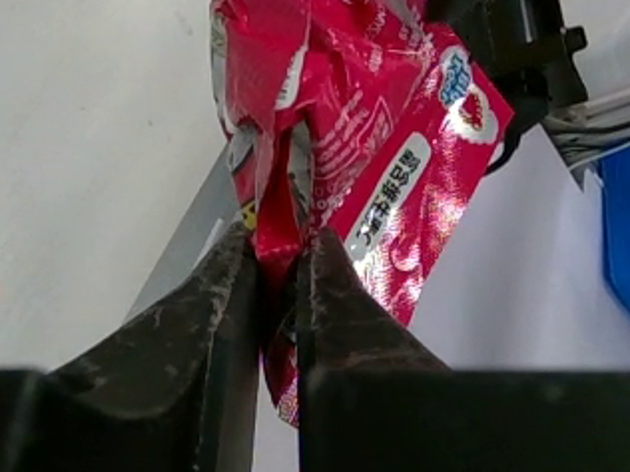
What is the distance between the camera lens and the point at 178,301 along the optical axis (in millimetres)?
104

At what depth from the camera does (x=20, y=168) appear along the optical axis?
0.309 metres

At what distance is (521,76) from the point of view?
42.9 centimetres

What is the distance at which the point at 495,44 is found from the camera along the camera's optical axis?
43.2 cm

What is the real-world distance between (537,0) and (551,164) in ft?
1.295

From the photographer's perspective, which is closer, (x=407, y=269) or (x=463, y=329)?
(x=407, y=269)

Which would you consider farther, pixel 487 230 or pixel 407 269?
pixel 487 230

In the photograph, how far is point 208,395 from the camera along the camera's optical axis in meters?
0.084

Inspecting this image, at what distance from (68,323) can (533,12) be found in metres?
0.294

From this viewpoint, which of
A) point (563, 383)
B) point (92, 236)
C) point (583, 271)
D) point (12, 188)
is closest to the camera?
point (563, 383)

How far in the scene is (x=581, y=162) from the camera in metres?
0.841

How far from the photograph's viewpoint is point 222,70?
0.128 meters

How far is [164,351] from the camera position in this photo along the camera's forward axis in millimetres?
87

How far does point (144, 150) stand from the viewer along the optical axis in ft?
1.192

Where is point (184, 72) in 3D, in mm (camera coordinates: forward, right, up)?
(396, -67, 84)

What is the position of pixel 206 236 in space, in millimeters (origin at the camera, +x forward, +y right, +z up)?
(383, -53, 1)

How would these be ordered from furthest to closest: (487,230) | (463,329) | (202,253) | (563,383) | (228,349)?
(487,230) > (463,329) > (202,253) > (228,349) > (563,383)

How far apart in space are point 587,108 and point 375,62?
2.308 ft

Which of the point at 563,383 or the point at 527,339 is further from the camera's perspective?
the point at 527,339

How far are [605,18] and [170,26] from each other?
0.232 meters

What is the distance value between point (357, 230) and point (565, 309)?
0.625 meters

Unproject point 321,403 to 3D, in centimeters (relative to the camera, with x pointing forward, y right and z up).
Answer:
(4.1, 0.0, -0.9)

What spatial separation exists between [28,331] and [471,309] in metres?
0.362
